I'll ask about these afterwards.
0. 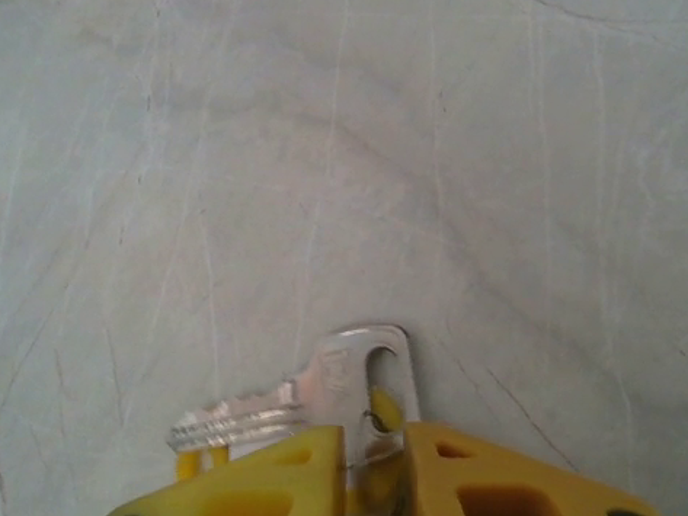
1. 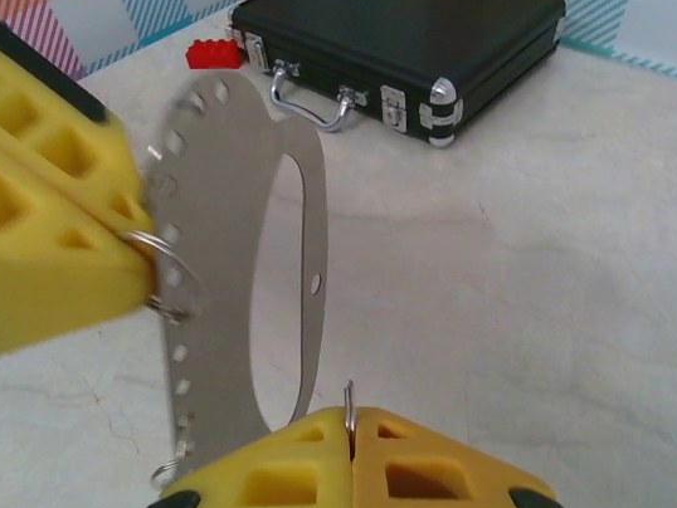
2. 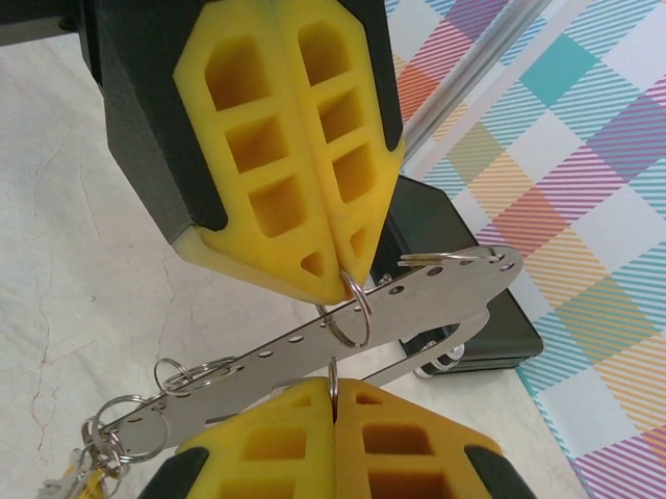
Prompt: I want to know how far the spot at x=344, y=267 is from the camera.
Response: It's 8.9cm away.

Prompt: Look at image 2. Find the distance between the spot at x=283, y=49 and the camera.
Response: I'd say 7.0cm.

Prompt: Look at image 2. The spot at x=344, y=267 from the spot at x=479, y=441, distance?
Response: Around 4.2cm, point to point.

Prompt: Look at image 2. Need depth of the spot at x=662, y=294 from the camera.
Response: It's roughly 49.2cm from the lens.

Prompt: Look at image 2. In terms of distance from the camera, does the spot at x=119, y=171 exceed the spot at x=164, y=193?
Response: Yes.

